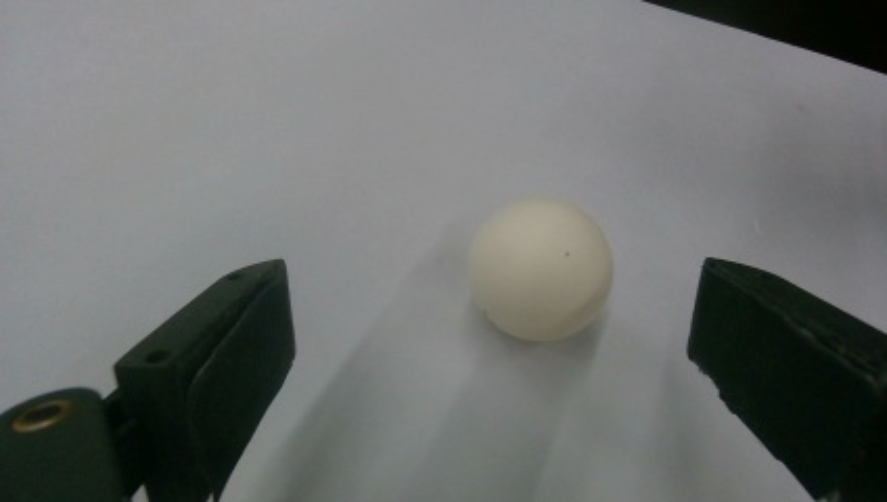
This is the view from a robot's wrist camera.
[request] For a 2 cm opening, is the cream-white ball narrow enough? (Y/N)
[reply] N
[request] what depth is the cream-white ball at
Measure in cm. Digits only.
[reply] 11.0
